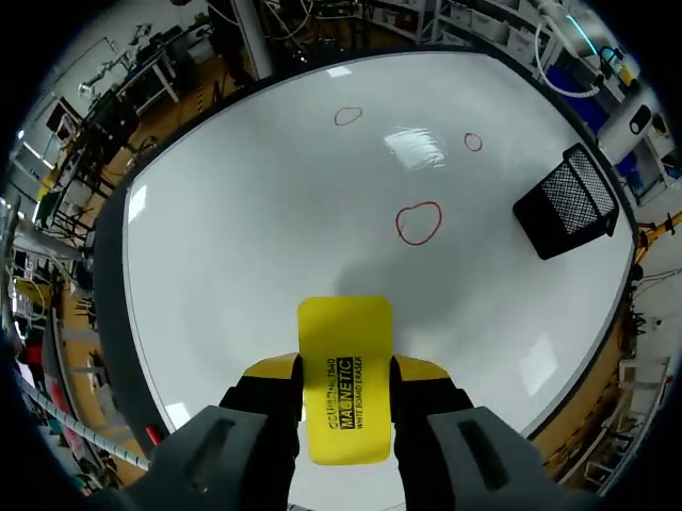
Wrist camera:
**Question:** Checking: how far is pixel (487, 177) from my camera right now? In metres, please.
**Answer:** 0.202 m.

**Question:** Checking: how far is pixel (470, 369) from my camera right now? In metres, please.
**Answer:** 0.156 m.

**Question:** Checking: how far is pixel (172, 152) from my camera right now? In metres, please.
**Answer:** 0.252 m.

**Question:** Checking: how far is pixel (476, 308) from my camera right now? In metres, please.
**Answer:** 0.170 m.

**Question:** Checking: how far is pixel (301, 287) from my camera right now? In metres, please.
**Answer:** 0.184 m.

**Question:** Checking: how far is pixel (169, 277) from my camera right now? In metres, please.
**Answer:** 0.196 m.

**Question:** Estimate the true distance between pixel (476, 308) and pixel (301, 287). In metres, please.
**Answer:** 0.154 m.

